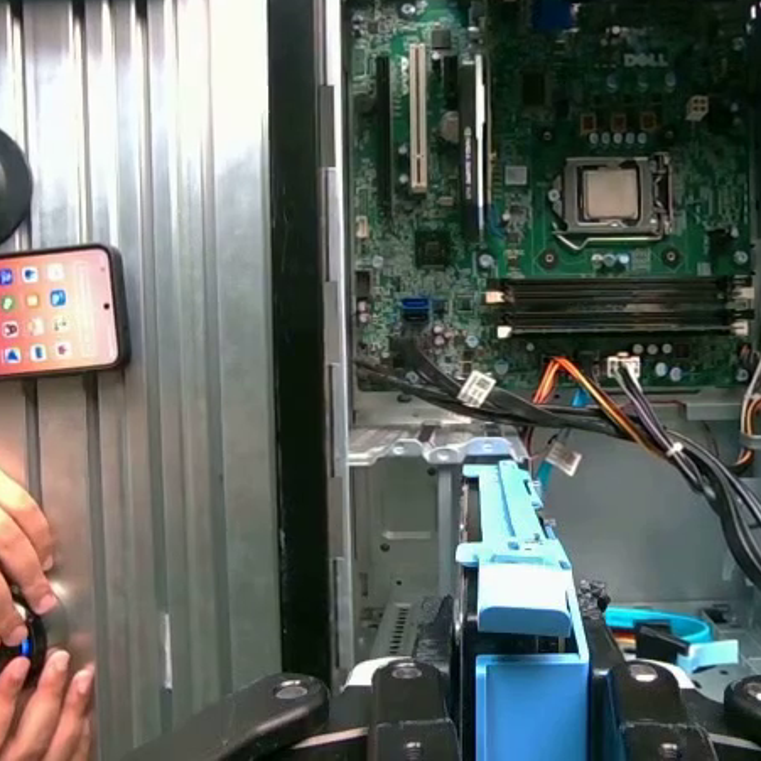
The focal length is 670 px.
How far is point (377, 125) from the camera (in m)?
0.41
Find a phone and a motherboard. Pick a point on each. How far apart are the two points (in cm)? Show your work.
Phone: at (19, 314), depth ≈ 41.4 cm
Motherboard: at (550, 196), depth ≈ 40.5 cm
Offset across the image ≈ 33.9 cm
Depth offset = 41.4 - 40.5 = 0.9 cm
Distance = sqrt(offset across the image^2 + depth offset^2) = sqrt(33.9^2 + 0.9^2) = 33.9 cm
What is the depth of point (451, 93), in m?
0.40
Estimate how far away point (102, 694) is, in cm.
43.3
